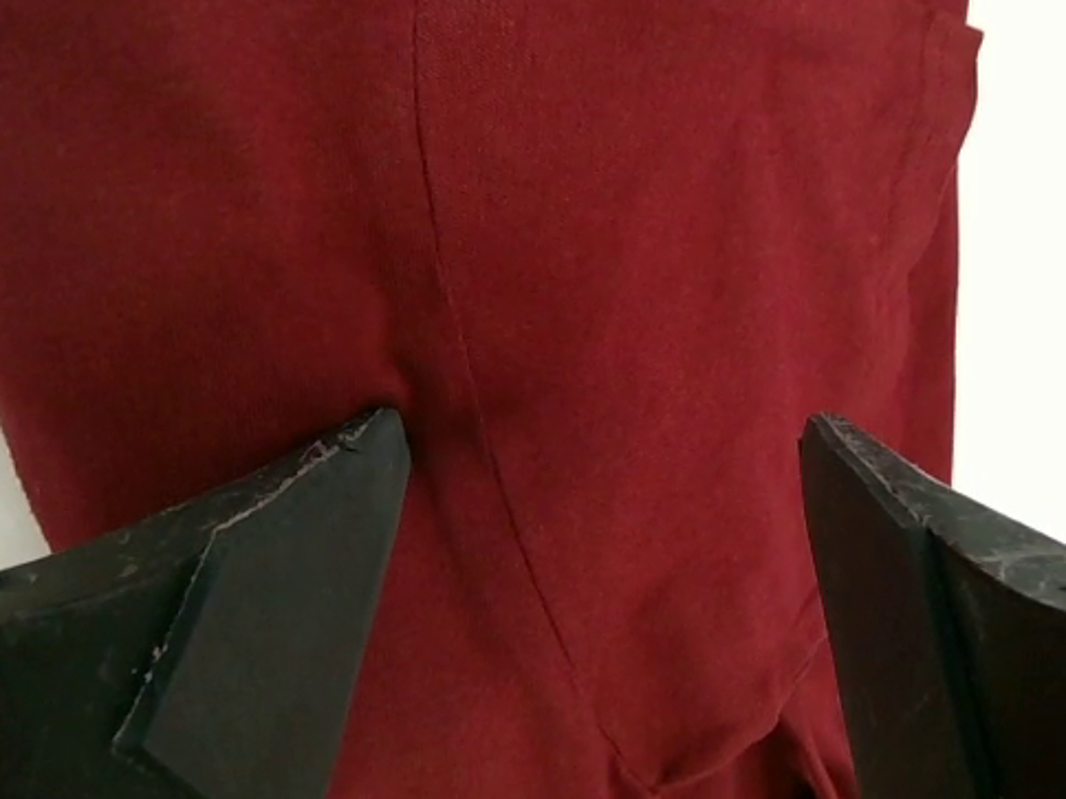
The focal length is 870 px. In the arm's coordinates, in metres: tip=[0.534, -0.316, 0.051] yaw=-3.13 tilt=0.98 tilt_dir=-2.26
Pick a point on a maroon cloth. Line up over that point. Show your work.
Maroon cloth: at (527, 122)
Where the gripper would land: (517, 405)
Error right in the picture ~ 0.002 m
Error up in the picture ~ 0.053 m
Picture right, in the arm's axes = (cos(yaw), sin(yaw)) = (cos(-3.13), sin(-3.13)) = (-1.000, -0.012)
Picture up, in the arm's axes = (-sin(yaw), cos(yaw)) = (0.012, -1.000)
Move = error right * picture right + error up * picture up = 0.002 * (-1.000, -0.012) + 0.053 * (0.012, -1.000) = (-0.001, -0.053) m
New position = tip + move = (0.534, -0.316) + (-0.001, -0.053) = (0.533, -0.369) m
Length of the move = sqrt((-0.001)**2 + (-0.053)**2) = 0.053 m
Already lined up (within 0.02 m)? 0.053 >= 0.02, so no
